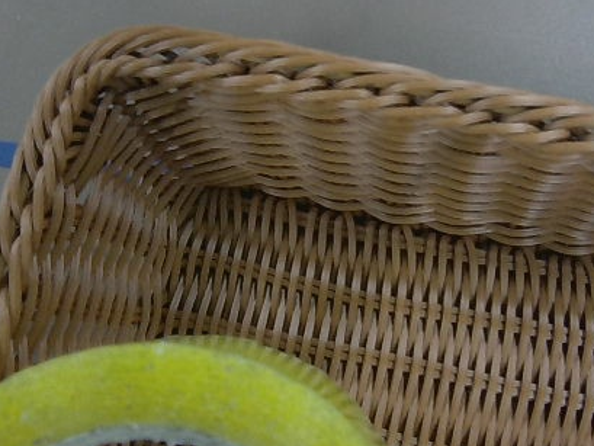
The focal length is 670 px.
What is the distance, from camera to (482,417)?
22.9 cm

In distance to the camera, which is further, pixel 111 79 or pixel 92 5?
pixel 92 5

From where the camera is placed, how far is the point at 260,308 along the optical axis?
0.796ft

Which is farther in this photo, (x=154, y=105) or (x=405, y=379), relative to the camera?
(x=405, y=379)

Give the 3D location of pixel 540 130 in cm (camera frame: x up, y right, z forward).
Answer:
(2.6, 6.8, 18.4)

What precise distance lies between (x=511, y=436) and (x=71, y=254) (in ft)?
0.513

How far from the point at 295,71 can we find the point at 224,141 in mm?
42

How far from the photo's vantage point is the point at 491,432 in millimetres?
228

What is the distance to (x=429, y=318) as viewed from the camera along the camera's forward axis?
23.5cm

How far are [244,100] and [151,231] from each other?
0.061 m

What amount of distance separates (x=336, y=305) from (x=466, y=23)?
11.9cm

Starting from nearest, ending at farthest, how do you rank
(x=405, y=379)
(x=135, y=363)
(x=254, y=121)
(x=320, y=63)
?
(x=135, y=363), (x=320, y=63), (x=254, y=121), (x=405, y=379)

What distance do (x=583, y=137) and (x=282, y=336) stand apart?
0.119 m

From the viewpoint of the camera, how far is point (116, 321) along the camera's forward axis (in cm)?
22.7

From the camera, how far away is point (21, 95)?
267 millimetres

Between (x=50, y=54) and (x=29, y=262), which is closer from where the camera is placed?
(x=29, y=262)

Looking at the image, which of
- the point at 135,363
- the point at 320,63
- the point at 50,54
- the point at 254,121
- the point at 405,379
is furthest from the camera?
the point at 50,54

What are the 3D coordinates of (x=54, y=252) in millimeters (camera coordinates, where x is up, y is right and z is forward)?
(-8, -71, 203)

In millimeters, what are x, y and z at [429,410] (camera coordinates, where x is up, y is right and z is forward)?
(-65, 46, 232)

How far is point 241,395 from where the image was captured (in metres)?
0.111

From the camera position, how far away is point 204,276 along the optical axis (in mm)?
244

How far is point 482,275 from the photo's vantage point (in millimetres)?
238

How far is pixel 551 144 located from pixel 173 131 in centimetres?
11.7
